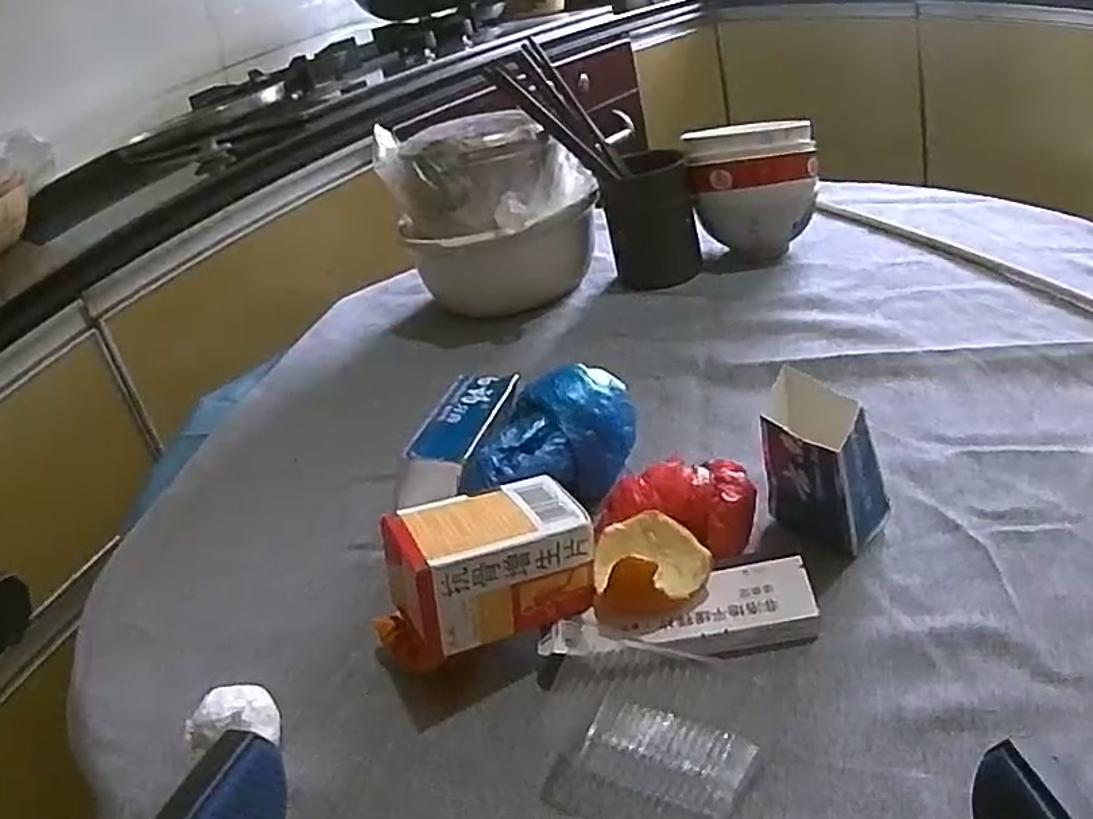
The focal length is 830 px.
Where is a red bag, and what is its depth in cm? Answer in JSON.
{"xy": [710, 496], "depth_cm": 38.7}
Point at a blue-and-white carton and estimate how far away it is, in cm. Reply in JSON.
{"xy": [822, 465], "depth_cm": 35.7}
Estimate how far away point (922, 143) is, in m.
1.470
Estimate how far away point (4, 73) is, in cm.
85.2
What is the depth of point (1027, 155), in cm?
137.0
